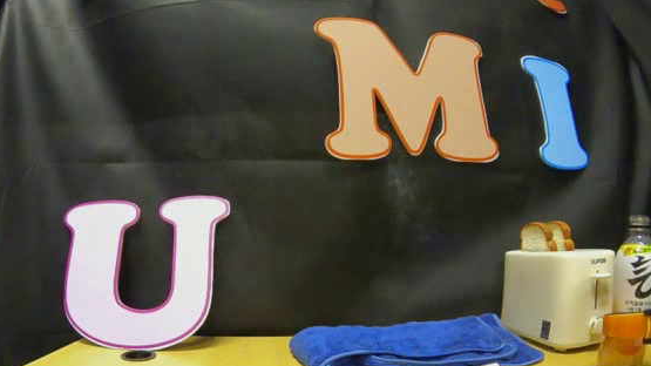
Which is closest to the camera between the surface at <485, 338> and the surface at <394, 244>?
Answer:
surface at <485, 338>
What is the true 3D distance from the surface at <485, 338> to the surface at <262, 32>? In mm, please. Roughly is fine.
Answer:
692
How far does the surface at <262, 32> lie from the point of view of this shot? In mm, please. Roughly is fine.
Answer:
657
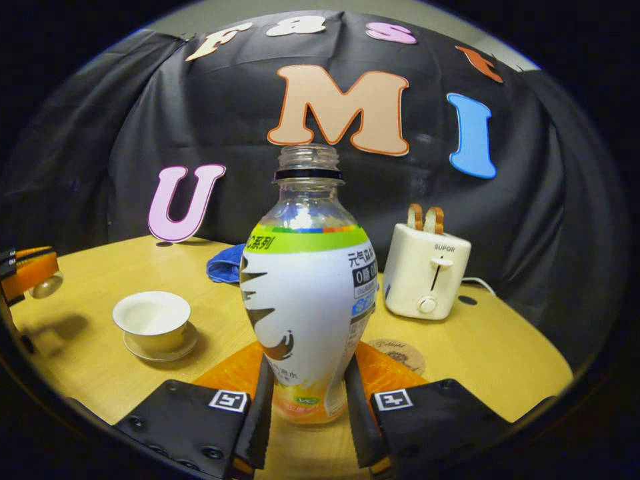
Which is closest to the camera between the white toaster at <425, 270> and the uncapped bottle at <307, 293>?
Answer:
uncapped bottle
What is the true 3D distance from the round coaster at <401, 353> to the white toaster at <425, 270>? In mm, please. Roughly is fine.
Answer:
155
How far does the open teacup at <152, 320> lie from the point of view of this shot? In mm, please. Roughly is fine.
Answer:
168
